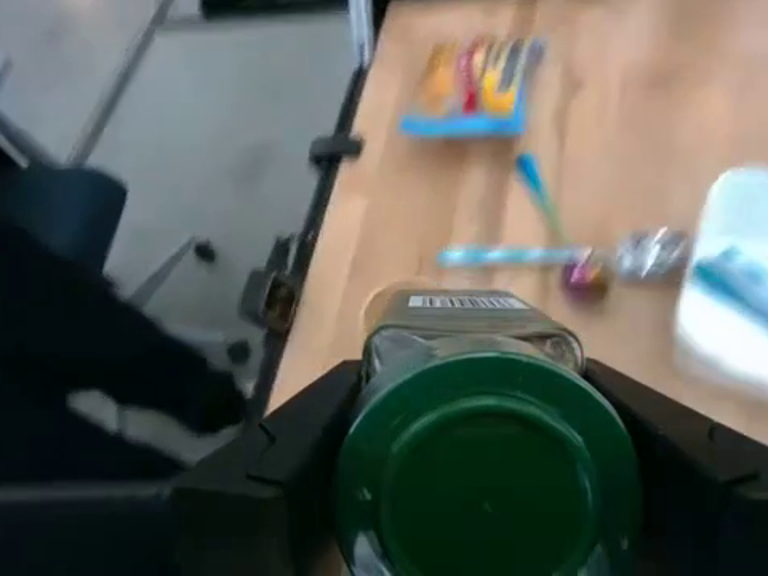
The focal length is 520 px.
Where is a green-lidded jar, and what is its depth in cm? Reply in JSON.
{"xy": [484, 440], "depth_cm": 6.9}
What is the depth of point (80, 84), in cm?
219.8
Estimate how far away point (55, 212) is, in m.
1.069
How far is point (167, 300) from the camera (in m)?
1.613
